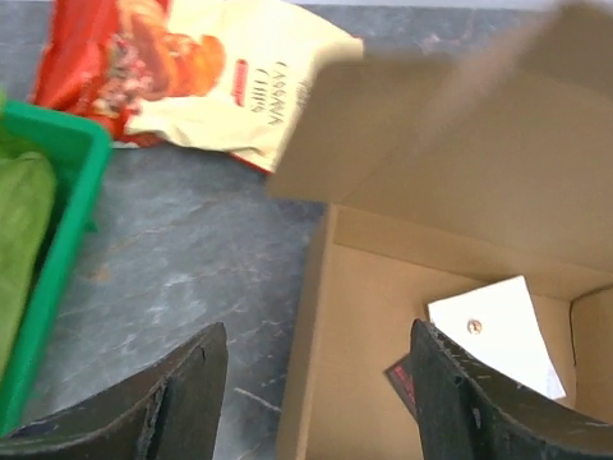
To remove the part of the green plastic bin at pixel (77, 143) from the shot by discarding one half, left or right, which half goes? left
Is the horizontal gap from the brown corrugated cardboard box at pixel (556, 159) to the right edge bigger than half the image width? no
